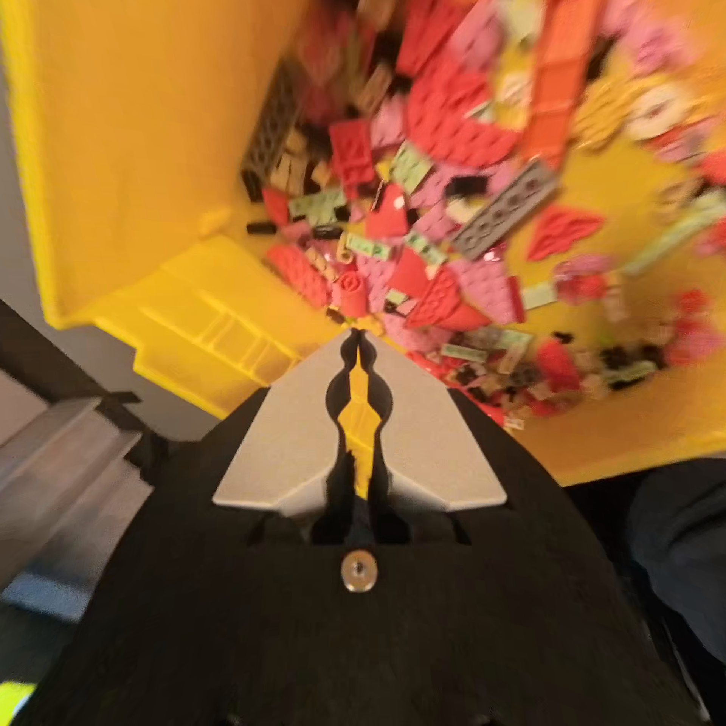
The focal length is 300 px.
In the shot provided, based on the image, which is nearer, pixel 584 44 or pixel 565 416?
pixel 584 44

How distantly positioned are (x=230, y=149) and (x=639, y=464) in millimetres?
280

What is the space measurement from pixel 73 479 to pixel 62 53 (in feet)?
8.535

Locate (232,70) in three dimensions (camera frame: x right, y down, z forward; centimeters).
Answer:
(-4.8, -10.8, 11.3)

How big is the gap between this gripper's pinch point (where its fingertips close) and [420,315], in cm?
5.9

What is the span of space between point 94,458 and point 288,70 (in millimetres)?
2641

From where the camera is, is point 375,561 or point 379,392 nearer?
point 375,561

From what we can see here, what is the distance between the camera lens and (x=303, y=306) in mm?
202

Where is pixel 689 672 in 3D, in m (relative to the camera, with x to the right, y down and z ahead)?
(0.417, 0.395, 0.389)

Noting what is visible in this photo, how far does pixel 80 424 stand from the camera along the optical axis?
1945 mm

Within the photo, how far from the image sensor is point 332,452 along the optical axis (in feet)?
0.246

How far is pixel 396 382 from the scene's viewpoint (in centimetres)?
10.0

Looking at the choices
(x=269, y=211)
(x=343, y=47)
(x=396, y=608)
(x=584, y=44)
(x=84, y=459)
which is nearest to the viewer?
(x=396, y=608)

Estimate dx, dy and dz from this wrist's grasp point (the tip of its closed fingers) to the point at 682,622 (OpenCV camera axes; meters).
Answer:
(0.409, 0.348, 0.239)

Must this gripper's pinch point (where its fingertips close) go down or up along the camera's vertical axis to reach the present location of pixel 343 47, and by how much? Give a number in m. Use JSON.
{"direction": "up", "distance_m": 0.112}

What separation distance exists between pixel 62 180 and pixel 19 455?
2365 millimetres

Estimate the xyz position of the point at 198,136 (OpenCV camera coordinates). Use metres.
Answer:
(-0.065, -0.089, 0.120)

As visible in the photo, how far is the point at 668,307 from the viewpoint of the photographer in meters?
0.164

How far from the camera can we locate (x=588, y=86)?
11.5cm

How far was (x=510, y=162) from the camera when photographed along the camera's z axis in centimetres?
13.5

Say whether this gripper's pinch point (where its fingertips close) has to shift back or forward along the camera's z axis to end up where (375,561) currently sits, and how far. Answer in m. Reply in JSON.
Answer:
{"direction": "back", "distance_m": 0.100}

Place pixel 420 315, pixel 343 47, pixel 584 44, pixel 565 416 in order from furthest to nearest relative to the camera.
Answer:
pixel 565 416 > pixel 420 315 > pixel 343 47 > pixel 584 44

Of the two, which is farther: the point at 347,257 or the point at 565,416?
the point at 565,416

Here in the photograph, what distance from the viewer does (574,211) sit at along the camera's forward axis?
0.465ft

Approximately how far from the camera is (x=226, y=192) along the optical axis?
16.3cm

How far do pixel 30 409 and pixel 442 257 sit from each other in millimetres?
2763

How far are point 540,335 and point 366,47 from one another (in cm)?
16.9
